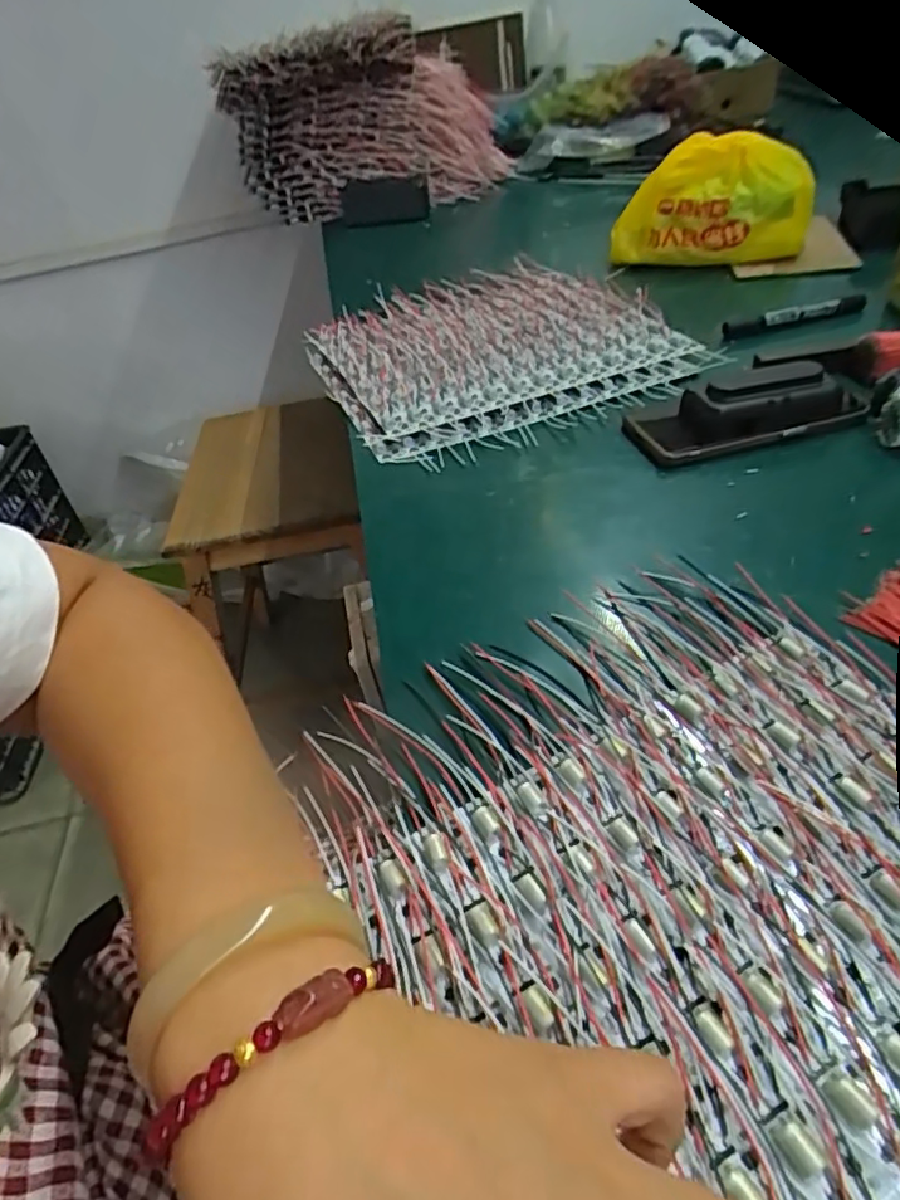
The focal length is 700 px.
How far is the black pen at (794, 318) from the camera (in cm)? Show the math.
Edges: (722, 333), (866, 300)
True size across the line of sight ≈ 13.7 cm
Apparent size = sqrt((866 - 722)^2 + (333 - 300)^2) = 148 px
Depth = focal length * true size / apparent size = 700 * 13.7 / 148 = 64.8 cm
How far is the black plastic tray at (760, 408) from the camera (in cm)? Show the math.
Edges: (629, 441), (858, 387)
True size across the line of sight ≈ 17.2 cm
Apparent size = sqrt((858 - 629)^2 + (441 - 387)^2) = 235 px
Depth = focal length * true size / apparent size = 700 * 17.2 / 235 = 51.2 cm
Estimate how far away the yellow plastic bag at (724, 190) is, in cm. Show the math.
Edges: (616, 219), (812, 218)
True size across the line of sight ≈ 21.2 cm
Apparent size = sqrt((812 - 616)^2 + (219 - 218)^2) = 196 px
Depth = focal length * true size / apparent size = 700 * 21.2 / 196 = 75.7 cm
